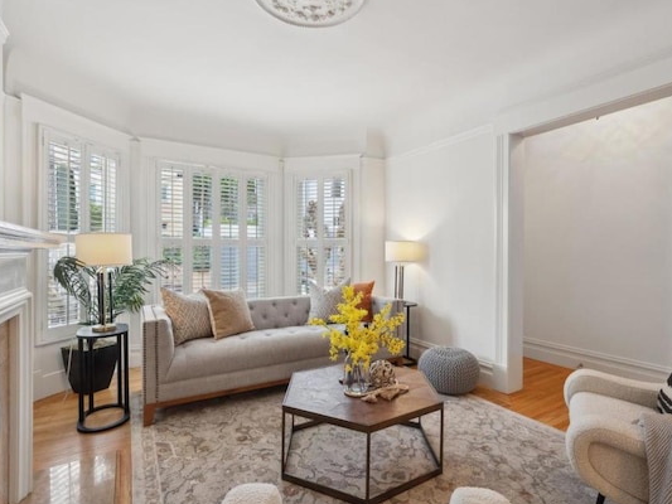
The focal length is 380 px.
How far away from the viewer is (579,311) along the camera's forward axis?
3914 millimetres

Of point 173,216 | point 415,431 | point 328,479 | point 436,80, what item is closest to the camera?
point 328,479

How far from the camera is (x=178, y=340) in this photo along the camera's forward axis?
10.8ft

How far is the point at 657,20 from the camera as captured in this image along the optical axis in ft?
7.49

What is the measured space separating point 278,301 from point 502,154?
2.66 metres

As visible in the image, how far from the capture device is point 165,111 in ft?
14.2

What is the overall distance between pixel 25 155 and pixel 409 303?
12.2 ft

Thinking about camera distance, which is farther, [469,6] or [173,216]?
[173,216]

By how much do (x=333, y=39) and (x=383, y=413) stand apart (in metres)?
2.55

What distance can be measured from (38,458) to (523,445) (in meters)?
3.07

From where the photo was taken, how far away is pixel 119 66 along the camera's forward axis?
329 cm

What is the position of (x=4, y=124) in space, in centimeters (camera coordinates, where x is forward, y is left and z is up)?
(306, 255, 99)

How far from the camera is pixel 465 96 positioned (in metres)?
3.67

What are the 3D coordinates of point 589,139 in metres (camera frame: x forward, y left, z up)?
(3.87, -2.72, 1.21)

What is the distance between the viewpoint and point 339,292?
407cm

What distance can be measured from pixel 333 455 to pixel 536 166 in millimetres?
3923

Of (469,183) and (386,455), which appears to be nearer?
(386,455)

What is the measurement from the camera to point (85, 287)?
11.4 ft

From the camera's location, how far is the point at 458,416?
9.30 ft

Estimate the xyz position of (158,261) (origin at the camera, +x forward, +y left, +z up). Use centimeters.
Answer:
(412, 188, -10)

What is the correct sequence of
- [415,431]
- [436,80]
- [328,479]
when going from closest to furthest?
[328,479] < [415,431] < [436,80]

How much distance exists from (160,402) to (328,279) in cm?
258

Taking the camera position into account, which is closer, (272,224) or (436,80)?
(436,80)
